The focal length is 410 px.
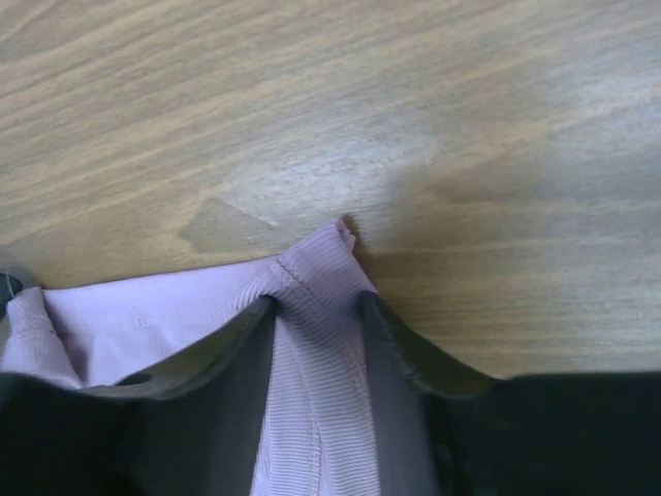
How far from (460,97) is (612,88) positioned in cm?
4.1

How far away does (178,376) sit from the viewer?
7.5 centimetres

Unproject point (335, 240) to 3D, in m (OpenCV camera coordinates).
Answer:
(0.001, -0.004, 0.145)

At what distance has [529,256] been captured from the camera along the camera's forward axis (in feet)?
0.426

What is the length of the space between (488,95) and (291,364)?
12.0 cm

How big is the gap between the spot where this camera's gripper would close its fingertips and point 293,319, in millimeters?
12

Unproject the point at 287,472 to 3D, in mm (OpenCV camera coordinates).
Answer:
(-20, 99, 181)

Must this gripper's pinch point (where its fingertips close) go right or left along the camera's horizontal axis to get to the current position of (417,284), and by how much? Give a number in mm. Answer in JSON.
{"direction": "right", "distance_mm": 35}

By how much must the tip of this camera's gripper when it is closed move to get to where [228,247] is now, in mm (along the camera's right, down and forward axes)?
(-37, -21, 18)

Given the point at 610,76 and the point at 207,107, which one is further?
the point at 207,107

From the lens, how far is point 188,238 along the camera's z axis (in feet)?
0.568

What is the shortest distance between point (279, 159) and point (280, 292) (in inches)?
1.93

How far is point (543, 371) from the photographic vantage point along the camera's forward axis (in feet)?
0.451

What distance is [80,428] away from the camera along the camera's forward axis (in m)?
0.041

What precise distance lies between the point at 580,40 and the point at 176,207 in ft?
0.500

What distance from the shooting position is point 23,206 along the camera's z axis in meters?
0.203

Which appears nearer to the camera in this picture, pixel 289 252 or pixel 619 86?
pixel 619 86

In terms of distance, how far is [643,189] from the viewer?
115 millimetres

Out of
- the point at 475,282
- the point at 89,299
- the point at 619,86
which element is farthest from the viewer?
the point at 89,299

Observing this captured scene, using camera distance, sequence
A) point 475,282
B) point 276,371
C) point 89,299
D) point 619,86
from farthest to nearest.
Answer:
point 89,299 → point 276,371 → point 475,282 → point 619,86

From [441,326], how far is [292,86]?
0.326 feet

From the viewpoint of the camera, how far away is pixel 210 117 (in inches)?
6.12

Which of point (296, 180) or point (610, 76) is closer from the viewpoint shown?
point (610, 76)

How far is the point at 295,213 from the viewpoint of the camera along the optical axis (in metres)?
0.153

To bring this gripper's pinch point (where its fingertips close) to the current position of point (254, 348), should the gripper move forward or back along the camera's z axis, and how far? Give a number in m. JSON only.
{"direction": "back", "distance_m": 0.041}

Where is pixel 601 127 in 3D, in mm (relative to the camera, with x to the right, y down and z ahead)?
(77, -35, 115)

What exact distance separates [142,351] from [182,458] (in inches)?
6.07
